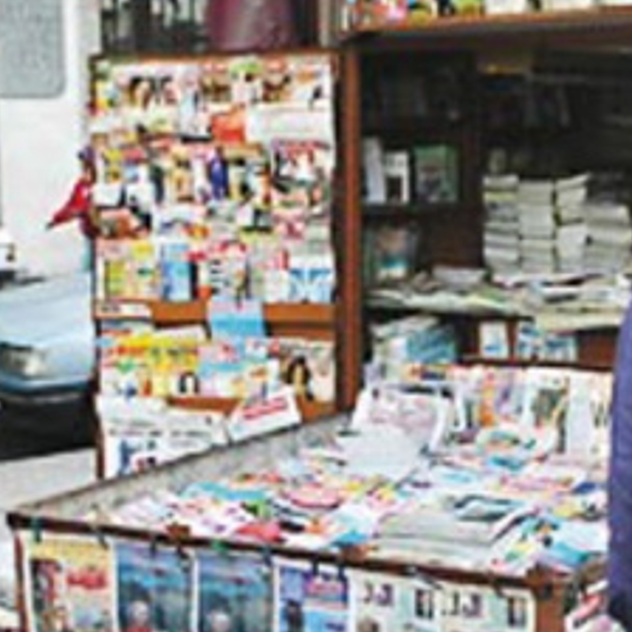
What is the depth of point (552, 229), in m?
7.29
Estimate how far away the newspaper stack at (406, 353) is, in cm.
699.2
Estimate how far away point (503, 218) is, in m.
7.39
